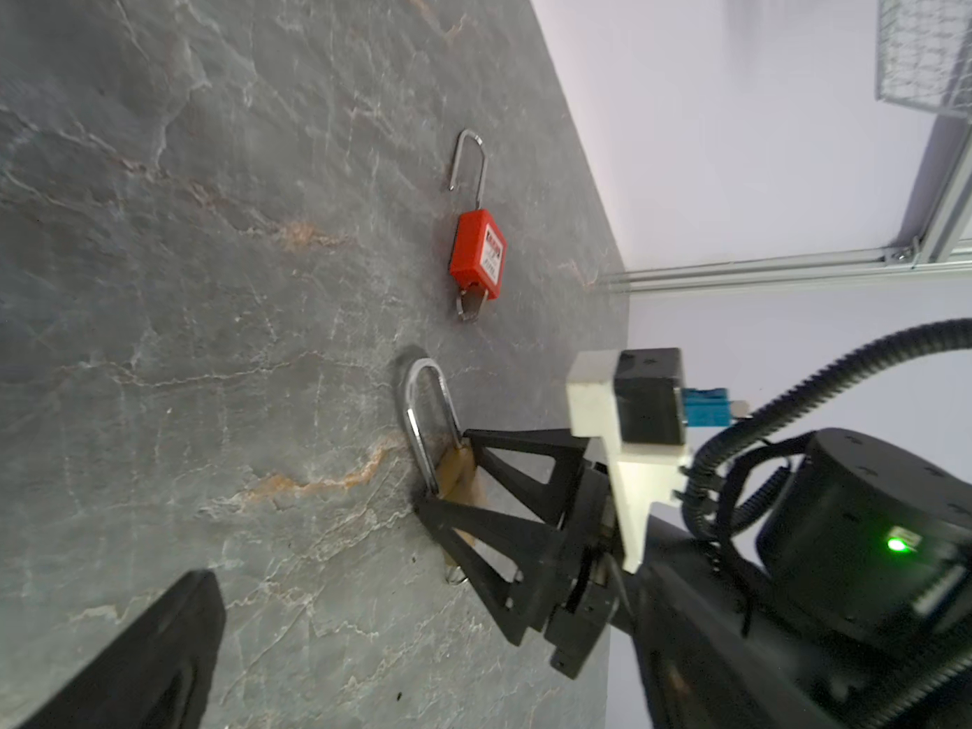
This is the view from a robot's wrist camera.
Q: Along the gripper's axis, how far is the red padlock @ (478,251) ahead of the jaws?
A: 23.2 centimetres
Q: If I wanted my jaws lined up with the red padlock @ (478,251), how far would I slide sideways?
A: 4.4 centimetres right
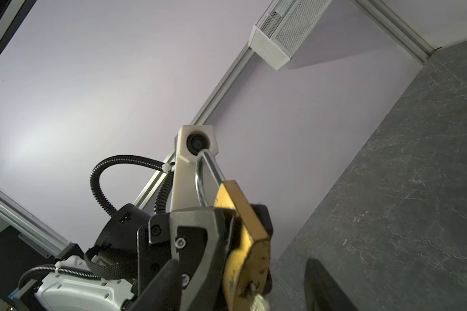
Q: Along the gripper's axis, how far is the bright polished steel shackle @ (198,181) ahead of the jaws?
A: 10.8 centimetres
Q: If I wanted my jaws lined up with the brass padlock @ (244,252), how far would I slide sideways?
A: 0.2 centimetres right
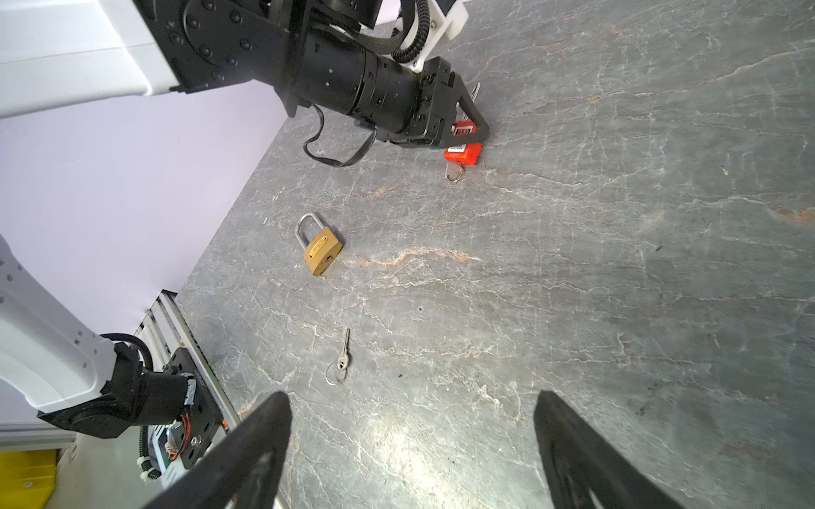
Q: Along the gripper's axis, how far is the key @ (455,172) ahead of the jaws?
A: 29.5 centimetres
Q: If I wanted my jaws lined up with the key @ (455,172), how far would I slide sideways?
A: 5.8 centimetres right
